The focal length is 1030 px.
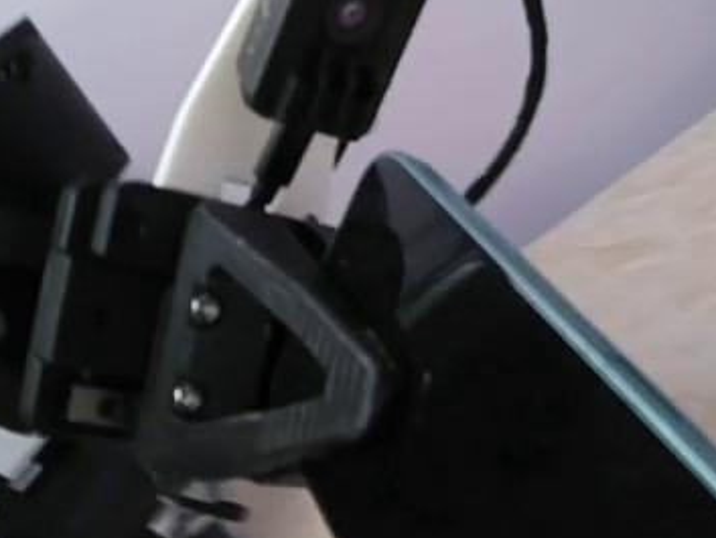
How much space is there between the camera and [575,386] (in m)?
0.15

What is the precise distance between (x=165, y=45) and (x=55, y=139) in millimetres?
403

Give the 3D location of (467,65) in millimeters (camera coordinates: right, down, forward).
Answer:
(79, -148, 744)

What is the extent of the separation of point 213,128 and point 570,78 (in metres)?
0.54

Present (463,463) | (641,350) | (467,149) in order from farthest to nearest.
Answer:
1. (467,149)
2. (641,350)
3. (463,463)

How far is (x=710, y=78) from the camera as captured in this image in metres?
0.78

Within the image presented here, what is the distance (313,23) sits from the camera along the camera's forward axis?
0.25 meters

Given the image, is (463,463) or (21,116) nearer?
(463,463)

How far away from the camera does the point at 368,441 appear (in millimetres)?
197

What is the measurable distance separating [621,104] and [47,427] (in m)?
0.62

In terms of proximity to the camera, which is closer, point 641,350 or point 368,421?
point 368,421

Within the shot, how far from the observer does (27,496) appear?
48.8 cm

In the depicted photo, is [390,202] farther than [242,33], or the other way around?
[242,33]

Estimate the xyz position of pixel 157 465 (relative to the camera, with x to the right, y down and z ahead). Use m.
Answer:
(-0.048, 0.046, 0.241)

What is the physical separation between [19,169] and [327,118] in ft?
0.34

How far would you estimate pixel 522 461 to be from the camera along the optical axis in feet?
0.54

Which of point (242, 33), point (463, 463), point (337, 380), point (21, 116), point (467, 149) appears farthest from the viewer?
point (467, 149)

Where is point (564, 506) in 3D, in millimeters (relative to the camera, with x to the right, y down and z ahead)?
(31, 36, 152)

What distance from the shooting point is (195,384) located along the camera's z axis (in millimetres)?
239

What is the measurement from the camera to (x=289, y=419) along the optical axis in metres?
0.21

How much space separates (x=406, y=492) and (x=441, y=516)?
12mm

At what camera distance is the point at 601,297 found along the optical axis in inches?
24.38

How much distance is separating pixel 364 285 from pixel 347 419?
0.107 feet
